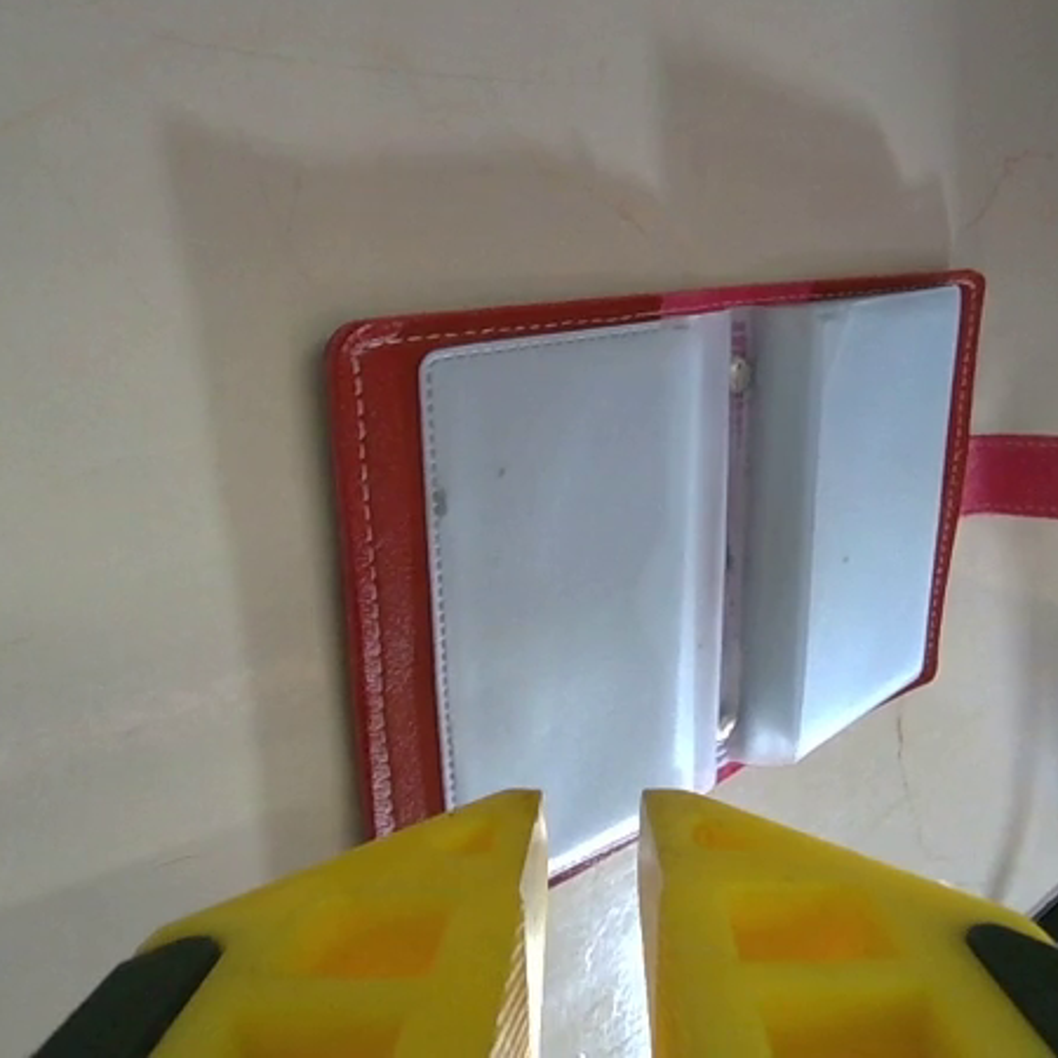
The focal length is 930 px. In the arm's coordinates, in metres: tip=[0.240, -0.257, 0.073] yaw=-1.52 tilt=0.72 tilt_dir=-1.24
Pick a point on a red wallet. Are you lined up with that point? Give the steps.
Red wallet: at (652, 523)
Going straight down, the gripper lands at: (362, 670)
Error right in the image ~ 0.053 m
Error up in the image ~ 0.011 m
Image right, in the arm's axes = (cos(yaw), sin(yaw)) = (cos(-1.52), sin(-1.52)) = (0.051, -0.999)
Image up, in the arm's axes = (-sin(yaw), cos(yaw)) = (0.999, 0.051)
Move = error right * image right + error up * image up = 0.053 * (0.051, -0.999) + 0.011 * (0.999, 0.051) = (0.014, -0.052) m
New position = tip + move = (0.240, -0.257) + (0.014, -0.052) = (0.254, -0.309) m
Distance to move = sqrt(0.014**2 + (-0.052)**2) = 0.054 m
Lined up (within 0.02 m)? 0.054 >= 0.02, so no
